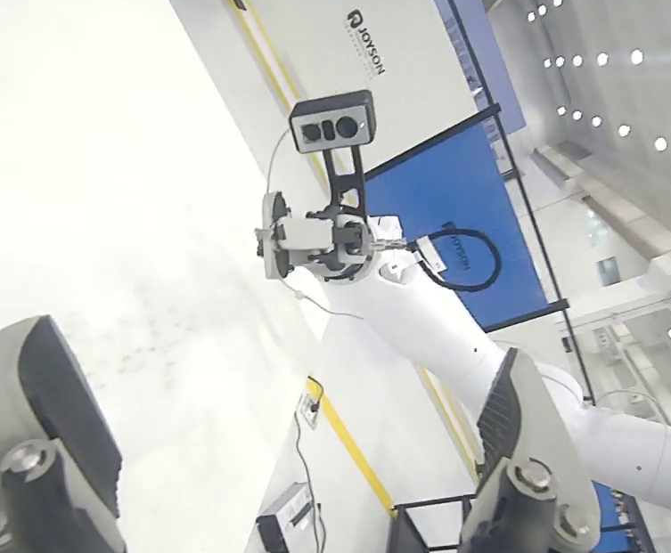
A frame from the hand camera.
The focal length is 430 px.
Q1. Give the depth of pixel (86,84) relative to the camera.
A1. Depth: 40.4 centimetres.

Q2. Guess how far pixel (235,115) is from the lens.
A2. It's roughly 231.6 centimetres from the lens.

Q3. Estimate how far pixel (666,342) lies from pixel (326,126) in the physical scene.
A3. 655.1 centimetres or so.

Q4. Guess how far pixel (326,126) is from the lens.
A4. It's about 36.5 centimetres away.

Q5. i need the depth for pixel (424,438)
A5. The depth is 325.5 centimetres.

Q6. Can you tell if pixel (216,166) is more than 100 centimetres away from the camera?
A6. no

